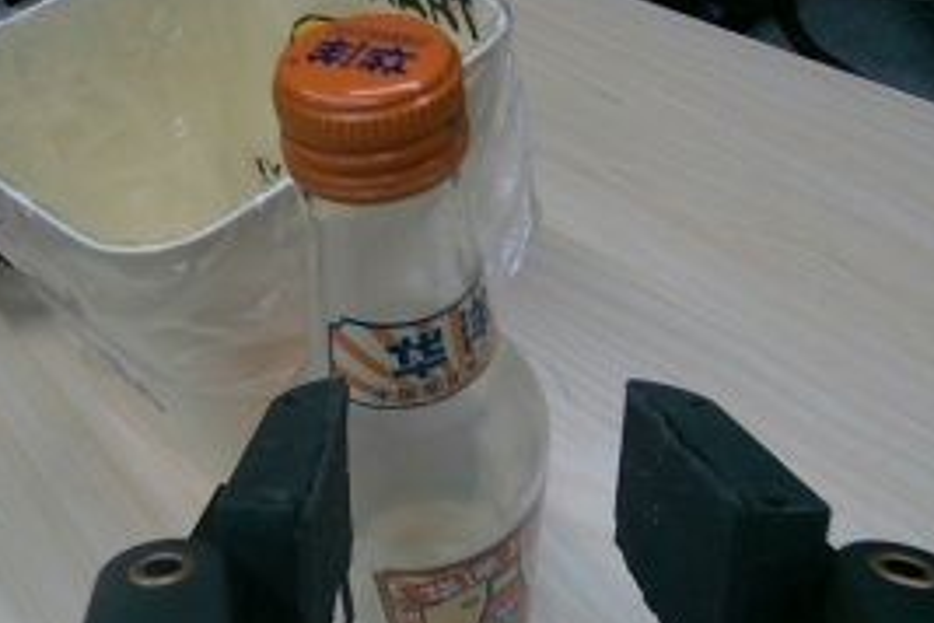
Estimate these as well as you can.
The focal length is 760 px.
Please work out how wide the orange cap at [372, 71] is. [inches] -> 1.0 inches
